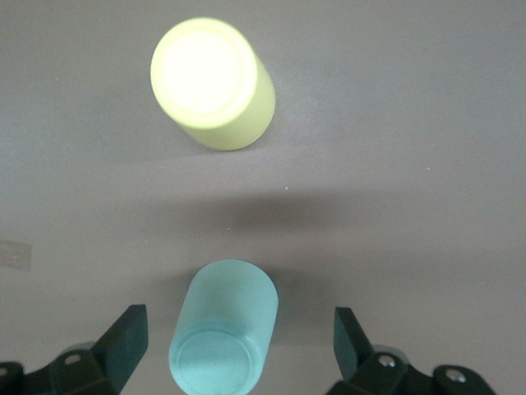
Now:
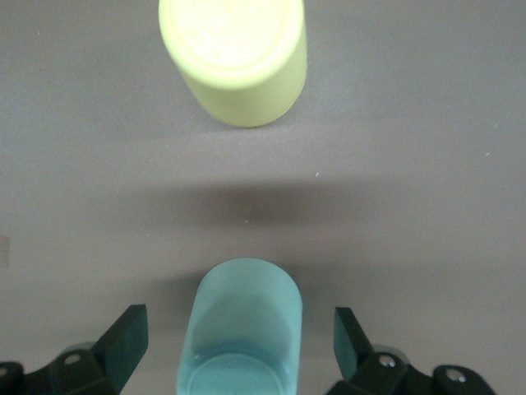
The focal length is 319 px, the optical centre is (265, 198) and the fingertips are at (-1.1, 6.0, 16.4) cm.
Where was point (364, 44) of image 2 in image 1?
[321, 80]
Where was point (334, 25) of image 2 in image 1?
[295, 66]
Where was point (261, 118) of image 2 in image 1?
[238, 143]
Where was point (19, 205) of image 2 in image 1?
[39, 218]
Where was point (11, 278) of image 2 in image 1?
[32, 280]
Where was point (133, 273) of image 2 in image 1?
[134, 274]
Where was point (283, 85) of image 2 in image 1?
[249, 121]
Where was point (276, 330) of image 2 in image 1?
[249, 316]
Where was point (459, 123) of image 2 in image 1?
[403, 143]
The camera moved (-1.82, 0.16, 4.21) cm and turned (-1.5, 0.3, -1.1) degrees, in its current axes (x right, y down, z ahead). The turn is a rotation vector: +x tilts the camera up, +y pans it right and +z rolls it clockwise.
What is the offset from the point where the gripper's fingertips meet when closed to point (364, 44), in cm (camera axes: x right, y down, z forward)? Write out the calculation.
In image 1: (321, 80)
Lens distortion: small
Corrected for the turn = (321, 80) rotated by (1.5, -0.3, 1.1) degrees = (322, 72)
Parallax in x = 322 − 364 = -42 px
Pixels from centre = 322 − 265 = 57 px
Depth = (focal length × move right − pixels from centre × move ahead) ÷ parallax = (319 × (-1.82) − 57 × 4.21) ÷ (-42) = (-580.58 − 239.97) ÷ (-42) = -820.55 ÷ (-42) = 19.5 cm
Right of the camera = (x − centre x) × depth ÷ focal length = (364 − 265) × 19.5 ÷ 319 = 6.1 cm
Down from the camera = (y − centre y) × depth ÷ focal length = (44 − 198) × 19.5 ÷ 319 = -9.4 cm
Offset = (right, down, depth) − fingertips = (6.1, -9.4, 19.5) − (-1.1, 6.0, 16.4) = (7.2, -15.4, 3.1) cm
Between the fingers? no
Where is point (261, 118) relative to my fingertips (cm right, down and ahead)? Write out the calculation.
In image 1: (238, 143)
Lens distortion: small
Corrected for the turn = (238, 143) rotated by (1.5, -0.3, 1.1) degrees = (237, 134)
Parallax in x = 237 − 261 = -24 px
Pixels from centre = 237 − 265 = -28 px
Depth = (focal length × move right − pixels from centre × move ahead) ÷ parallax = (319 × (-1.82) − (-28) × 4.21) ÷ (-24) = (-580.58 − (-117.88)) ÷ (-24) = -462.7 ÷ (-24) = 19.3 cm
Right of the camera = (x − centre x) × depth ÷ focal length = (261 − 265) × 19.3 ÷ 319 = -0.2 cm
Down from the camera = (y − centre y) × depth ÷ focal length = (118 − 198) × 19.3 ÷ 319 = -4.8 cm
Offset = (right, down, depth) − fingertips = (-0.2, -4.8, 19.3) − (-1.1, 6.0, 16.4) = (0.9, -10.8, 2.9) cm
Between the fingers? no
